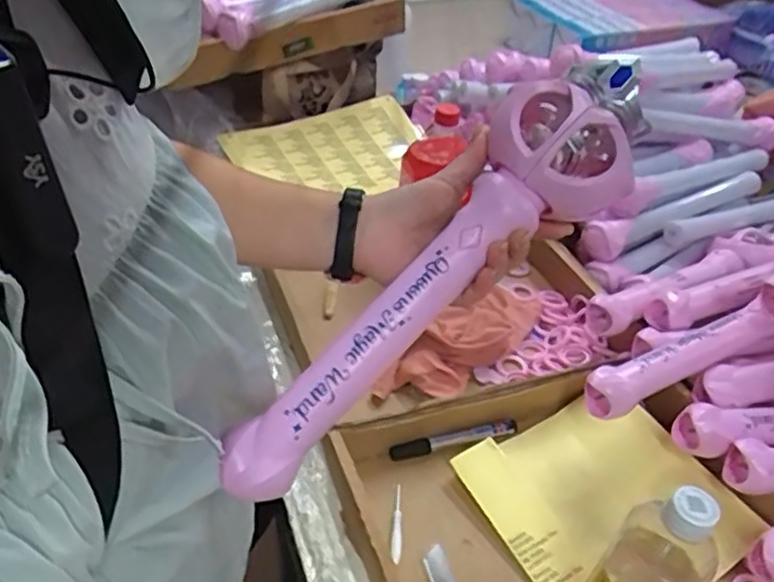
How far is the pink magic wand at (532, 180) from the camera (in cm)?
43.2
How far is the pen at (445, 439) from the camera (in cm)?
68.6
